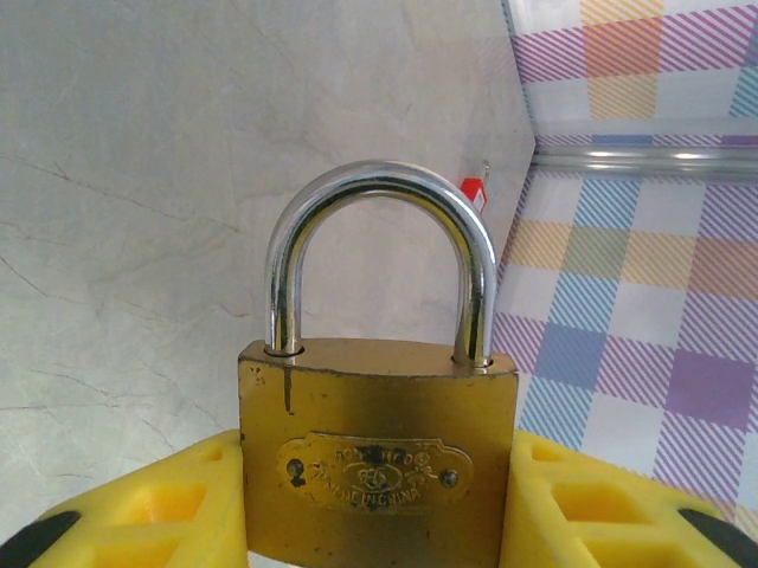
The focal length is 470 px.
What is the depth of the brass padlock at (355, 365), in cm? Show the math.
Real size ≈ 4.4 cm
Endpoints: (239, 365), (513, 365)
Size in the image = 513 - 239 = 274 px
Depth = focal length · real size / size in the image = 470 · 4.4 / 274 = 7.5 cm
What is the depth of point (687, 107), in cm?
64.4
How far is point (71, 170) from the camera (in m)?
0.196
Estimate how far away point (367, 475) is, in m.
0.075
